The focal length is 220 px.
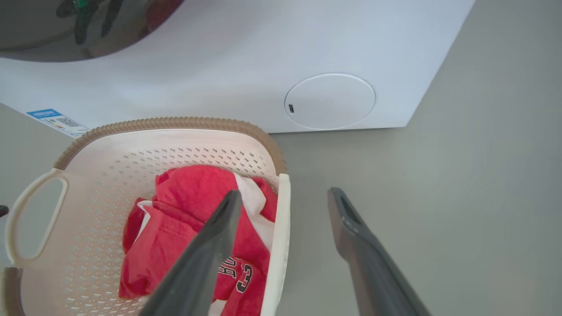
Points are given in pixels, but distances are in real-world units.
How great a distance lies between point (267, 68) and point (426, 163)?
262 millimetres

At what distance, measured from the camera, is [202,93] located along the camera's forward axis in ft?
0.916

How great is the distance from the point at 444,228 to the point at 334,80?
0.792 feet

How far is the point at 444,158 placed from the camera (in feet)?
1.006

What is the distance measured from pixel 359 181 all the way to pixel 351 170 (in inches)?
0.77

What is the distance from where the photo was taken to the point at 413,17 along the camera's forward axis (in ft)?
0.597

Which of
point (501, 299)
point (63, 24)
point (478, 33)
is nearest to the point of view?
point (63, 24)

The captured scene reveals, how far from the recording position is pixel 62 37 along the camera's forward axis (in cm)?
17.7

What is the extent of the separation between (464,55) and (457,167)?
0.209m

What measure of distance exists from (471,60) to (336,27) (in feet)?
1.027

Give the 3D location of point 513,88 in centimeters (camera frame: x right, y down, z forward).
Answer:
(36.8, -10.9, 31.5)

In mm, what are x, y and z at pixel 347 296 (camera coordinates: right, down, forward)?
(89, 181, 277)

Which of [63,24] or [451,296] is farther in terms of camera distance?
[451,296]

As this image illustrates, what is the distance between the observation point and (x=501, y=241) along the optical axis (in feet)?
0.844

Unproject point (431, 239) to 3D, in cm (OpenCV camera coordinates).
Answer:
(20.0, 10.7, 27.7)

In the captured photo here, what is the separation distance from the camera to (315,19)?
191mm

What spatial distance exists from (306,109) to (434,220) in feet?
0.750

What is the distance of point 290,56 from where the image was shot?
0.766 feet

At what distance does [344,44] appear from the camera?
0.706 feet

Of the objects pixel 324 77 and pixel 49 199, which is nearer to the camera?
pixel 324 77

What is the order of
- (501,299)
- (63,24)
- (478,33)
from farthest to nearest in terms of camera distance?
(478,33)
(501,299)
(63,24)

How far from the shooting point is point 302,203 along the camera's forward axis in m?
0.324
